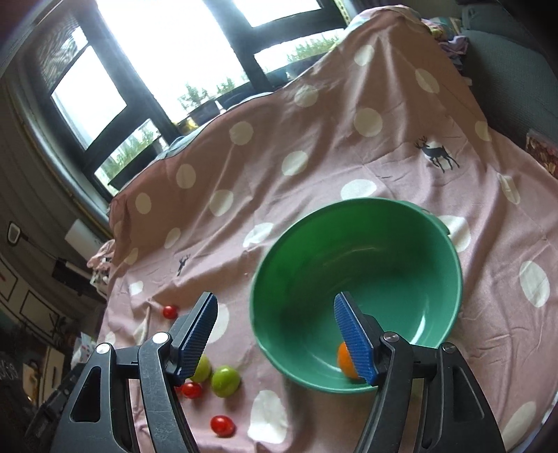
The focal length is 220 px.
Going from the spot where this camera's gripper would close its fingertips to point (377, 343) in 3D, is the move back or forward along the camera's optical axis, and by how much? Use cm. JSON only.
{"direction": "back", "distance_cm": 6.1}

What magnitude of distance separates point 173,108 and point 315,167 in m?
1.084

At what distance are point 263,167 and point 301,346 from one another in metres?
0.408

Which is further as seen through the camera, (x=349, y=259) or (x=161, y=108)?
(x=161, y=108)

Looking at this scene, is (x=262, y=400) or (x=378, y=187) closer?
(x=262, y=400)

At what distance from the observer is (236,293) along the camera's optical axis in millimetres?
331

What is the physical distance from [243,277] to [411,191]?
0.318 metres

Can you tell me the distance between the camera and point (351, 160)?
0.421 m

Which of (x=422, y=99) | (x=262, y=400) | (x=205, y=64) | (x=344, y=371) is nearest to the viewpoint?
(x=344, y=371)

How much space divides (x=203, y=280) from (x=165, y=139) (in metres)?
1.061

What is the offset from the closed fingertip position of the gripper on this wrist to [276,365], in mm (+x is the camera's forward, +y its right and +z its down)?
(23, -3, 66)

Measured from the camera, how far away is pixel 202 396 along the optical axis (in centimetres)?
23.1

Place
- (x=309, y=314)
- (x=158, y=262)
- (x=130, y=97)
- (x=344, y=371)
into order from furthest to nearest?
(x=130, y=97) > (x=158, y=262) > (x=309, y=314) > (x=344, y=371)

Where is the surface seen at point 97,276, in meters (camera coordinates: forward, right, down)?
(0.629, -0.725, 0.151)

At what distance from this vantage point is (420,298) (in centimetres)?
19.7

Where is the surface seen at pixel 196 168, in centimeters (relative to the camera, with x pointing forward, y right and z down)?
(55.2, -23.1, -19.8)

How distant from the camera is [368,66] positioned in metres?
0.352

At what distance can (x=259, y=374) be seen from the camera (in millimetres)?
210

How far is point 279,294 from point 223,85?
1.249 m

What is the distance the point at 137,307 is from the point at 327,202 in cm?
45.6

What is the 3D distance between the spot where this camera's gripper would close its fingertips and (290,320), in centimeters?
13.4

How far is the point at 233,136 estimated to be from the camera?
1.707ft

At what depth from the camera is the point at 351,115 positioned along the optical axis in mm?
415

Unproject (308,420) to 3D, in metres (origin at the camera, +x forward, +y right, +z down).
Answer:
(0.159, 0.030, 0.183)

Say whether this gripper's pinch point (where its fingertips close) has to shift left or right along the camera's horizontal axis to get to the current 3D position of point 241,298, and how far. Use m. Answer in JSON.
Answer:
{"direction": "left", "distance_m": 0.058}

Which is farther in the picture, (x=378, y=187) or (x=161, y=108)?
(x=161, y=108)

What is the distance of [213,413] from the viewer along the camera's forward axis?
20.7 cm
